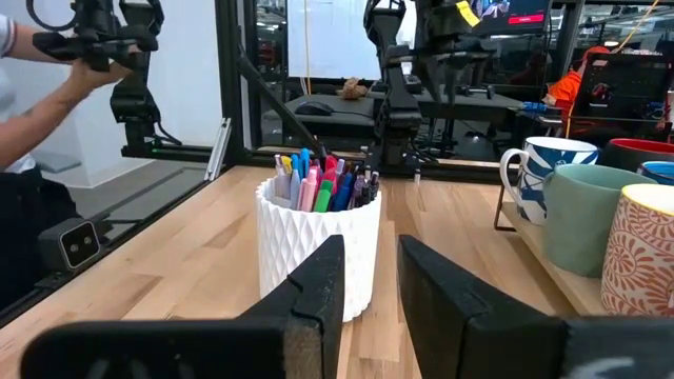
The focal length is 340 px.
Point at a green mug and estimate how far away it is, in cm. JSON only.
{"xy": [583, 185], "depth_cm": 32.8}
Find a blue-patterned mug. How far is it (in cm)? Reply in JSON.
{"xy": [549, 152], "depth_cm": 42.1}
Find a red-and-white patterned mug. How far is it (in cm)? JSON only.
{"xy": [637, 279], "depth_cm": 26.5}
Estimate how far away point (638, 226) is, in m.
0.26
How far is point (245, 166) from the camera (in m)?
0.78
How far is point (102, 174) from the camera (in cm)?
273.6
